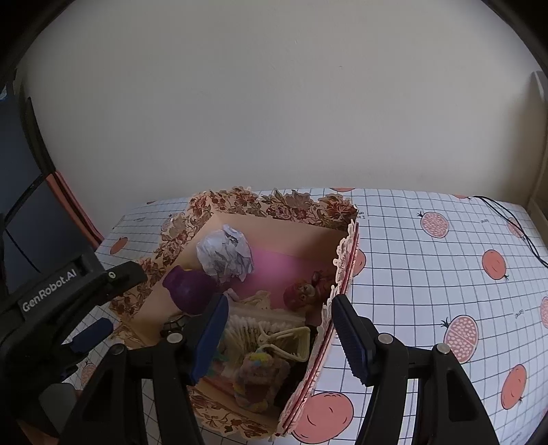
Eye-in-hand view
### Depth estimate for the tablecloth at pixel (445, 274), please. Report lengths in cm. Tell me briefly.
The tablecloth at pixel (445, 274) is at a depth of 24.5cm.

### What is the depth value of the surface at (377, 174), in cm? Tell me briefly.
The surface at (377, 174) is at a depth of 41.1cm.

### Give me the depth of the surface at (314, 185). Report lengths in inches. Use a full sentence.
The surface at (314, 185) has a depth from the camera of 18.0in.

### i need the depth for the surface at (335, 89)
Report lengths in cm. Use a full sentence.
The estimated depth of the surface at (335, 89) from the camera is 30.5cm.

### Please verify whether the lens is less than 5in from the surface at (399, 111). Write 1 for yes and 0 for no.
0

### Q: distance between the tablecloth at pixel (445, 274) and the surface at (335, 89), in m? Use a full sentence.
The segment joining the tablecloth at pixel (445, 274) and the surface at (335, 89) has a length of 0.366m.

